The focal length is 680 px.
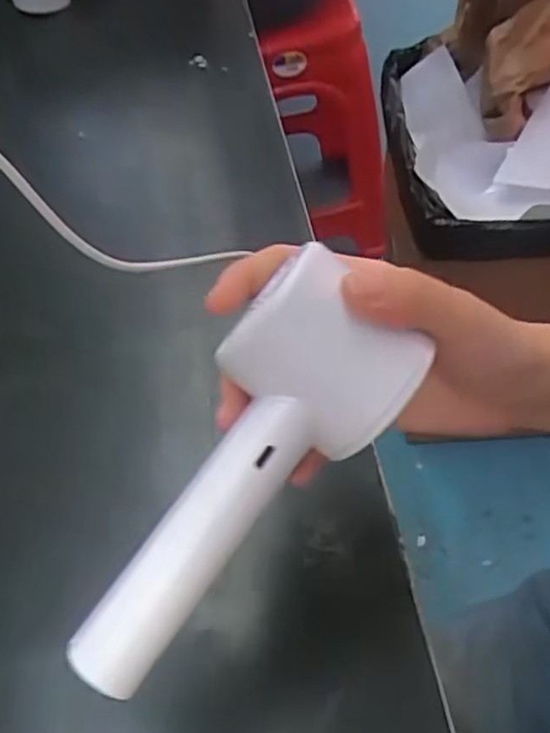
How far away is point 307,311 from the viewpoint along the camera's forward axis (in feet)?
0.711

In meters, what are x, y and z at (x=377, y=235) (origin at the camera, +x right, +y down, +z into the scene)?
(0.204, -0.260, 1.384)

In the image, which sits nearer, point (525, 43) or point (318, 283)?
point (318, 283)

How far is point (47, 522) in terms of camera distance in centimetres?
34.1

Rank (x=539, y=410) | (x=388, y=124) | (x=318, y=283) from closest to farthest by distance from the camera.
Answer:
(x=318, y=283), (x=539, y=410), (x=388, y=124)

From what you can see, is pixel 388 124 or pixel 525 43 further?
pixel 525 43

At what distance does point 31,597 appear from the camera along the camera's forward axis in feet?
1.088

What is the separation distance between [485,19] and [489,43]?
0.044 metres

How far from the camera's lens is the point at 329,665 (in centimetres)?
31.3

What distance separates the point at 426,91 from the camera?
97.9 centimetres

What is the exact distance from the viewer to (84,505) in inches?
13.61

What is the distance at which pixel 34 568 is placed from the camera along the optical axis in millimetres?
335

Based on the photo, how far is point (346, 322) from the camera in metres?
0.221

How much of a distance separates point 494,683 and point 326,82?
101.6 cm

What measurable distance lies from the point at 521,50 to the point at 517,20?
88mm

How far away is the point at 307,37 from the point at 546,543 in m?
0.846

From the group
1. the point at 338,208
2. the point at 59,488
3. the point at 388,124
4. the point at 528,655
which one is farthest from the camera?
the point at 338,208

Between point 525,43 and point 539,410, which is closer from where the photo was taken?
point 539,410

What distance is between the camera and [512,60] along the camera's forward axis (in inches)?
42.51

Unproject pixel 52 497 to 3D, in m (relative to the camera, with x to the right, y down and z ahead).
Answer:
(-0.116, 0.068, 0.350)

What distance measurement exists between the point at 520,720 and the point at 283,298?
330 mm

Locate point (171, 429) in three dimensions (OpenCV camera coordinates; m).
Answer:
(-0.057, 0.035, 0.370)
